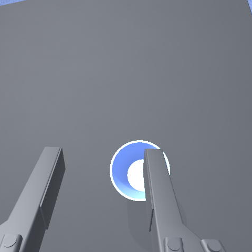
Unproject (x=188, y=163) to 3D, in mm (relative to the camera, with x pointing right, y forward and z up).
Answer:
(110, 412, -67)

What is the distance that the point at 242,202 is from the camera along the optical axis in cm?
38.1

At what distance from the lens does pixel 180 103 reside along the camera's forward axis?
448mm

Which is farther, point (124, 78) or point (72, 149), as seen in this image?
point (124, 78)

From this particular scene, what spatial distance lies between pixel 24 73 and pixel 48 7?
0.193 meters

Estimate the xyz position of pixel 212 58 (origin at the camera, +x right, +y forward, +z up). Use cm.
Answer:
(17.3, 46.8, 13.5)

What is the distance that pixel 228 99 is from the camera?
0.437 m

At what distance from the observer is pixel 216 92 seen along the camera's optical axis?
44.5cm

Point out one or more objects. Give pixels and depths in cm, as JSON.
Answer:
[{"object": "cup", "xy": [131, 169], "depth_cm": 41.8}]

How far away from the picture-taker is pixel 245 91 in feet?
1.434

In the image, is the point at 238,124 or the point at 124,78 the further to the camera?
the point at 124,78

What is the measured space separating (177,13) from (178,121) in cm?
25.3

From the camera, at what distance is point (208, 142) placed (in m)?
0.418

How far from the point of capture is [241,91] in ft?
1.439

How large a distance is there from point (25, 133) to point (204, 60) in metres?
0.399

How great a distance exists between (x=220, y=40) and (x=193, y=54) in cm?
6.1

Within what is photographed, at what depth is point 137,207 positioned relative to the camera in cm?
40.0
